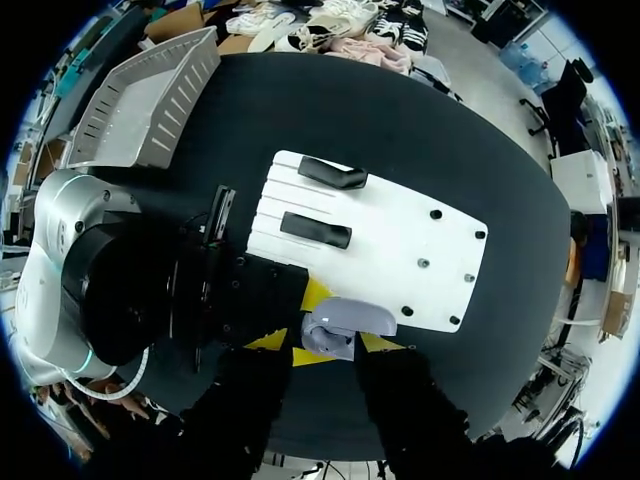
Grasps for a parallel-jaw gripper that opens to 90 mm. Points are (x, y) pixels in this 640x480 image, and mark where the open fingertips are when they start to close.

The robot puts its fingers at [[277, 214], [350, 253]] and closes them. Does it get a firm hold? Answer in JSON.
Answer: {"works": true}

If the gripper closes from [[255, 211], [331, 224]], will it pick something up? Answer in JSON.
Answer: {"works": false, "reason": "finger_hits_object"}

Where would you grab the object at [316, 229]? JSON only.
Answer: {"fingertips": [[310, 250], [320, 211]]}

